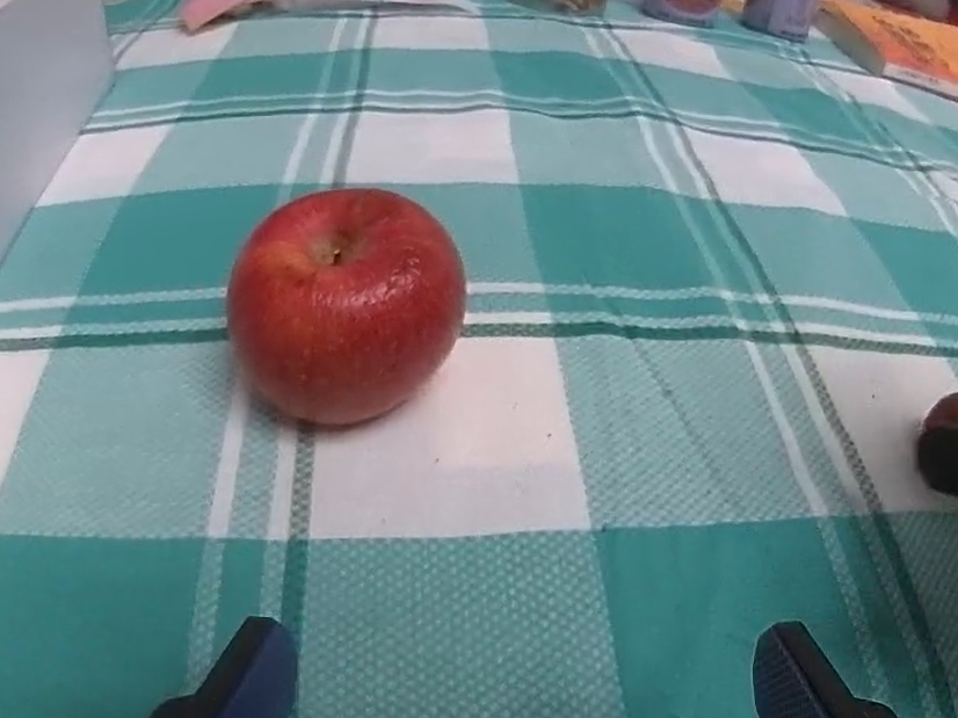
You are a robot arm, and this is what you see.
**Which of the red apple near (345,290) or the orange book near (912,50) could a straight wire from the camera reach using the shorter length?
1) the orange book
2) the red apple**
2) the red apple

**A time-of-flight sensor at the camera times light round trips. Which gives the longer round trip: the red apple near (345,290) or the orange book near (912,50)?
1) the red apple
2) the orange book**
2) the orange book

**Tapping the red apple near (345,290) on its right side as the camera sees it: will that move the red apple near (345,290) away from the orange book near (912,50)?
1) yes
2) no**
1) yes

**If the orange book near (912,50) should be pushed toward the red apple near (345,290), do the fingers go on its right or left side in the camera image?
1) right
2) left**
1) right

